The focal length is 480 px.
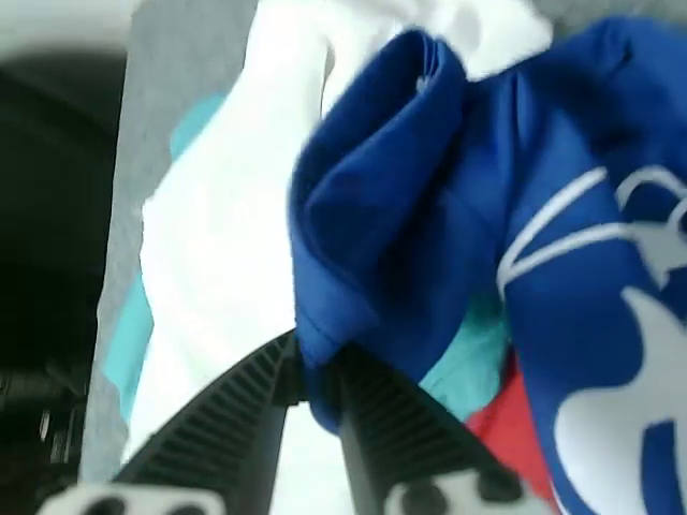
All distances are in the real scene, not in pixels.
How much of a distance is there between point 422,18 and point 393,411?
0.193m

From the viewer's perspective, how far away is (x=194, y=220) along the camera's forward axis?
10.28 inches

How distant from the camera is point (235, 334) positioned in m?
0.229

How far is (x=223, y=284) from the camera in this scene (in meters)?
0.236

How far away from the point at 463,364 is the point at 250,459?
11.4 centimetres

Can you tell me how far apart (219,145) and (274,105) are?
48 millimetres

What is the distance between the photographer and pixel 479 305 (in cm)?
18.0

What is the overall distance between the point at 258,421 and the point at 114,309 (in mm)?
348

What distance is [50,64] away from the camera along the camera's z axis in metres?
0.641

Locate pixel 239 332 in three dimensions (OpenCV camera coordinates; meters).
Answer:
(-0.048, 0.034, 0.228)

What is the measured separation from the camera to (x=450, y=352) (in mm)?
184

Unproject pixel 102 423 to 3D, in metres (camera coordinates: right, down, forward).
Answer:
(-0.185, 0.127, 0.376)

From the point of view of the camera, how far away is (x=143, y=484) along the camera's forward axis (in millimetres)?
77

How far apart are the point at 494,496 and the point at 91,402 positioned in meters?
0.400

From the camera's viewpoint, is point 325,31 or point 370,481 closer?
point 370,481

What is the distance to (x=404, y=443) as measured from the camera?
0.295ft

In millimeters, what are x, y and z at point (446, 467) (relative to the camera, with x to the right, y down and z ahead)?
(18, 36, 83)

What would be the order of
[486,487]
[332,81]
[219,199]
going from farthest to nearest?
[219,199], [332,81], [486,487]

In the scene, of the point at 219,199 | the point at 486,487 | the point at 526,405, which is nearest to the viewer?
the point at 486,487

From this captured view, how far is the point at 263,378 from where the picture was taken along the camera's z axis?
4.30 inches

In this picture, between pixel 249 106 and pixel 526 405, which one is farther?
pixel 249 106

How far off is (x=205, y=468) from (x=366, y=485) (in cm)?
2.8

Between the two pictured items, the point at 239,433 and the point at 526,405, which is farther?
the point at 526,405
